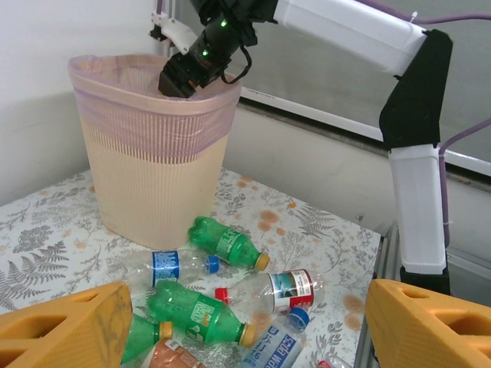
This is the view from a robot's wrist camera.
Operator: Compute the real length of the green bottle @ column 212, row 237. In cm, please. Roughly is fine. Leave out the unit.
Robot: 16
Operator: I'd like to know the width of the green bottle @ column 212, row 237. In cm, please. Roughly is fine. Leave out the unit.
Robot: 5
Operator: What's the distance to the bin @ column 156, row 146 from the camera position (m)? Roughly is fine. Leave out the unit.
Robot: 0.45
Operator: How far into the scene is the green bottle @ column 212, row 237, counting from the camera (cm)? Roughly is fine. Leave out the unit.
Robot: 56
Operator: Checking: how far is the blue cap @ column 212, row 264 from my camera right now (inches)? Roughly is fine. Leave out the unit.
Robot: 20
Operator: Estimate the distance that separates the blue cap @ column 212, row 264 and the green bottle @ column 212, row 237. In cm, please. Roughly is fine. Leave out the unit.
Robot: 6
